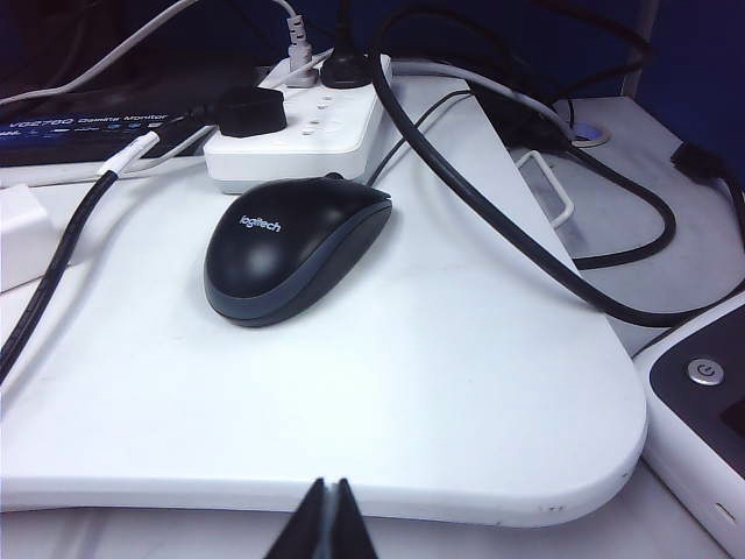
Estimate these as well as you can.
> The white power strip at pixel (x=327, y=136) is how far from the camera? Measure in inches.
~11.9 inches
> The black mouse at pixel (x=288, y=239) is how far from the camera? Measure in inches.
~8.5 inches
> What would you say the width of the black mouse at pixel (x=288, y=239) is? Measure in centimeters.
~5.9 centimeters
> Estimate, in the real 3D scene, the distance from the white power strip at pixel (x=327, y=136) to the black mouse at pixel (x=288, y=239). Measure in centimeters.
~10.9 centimeters
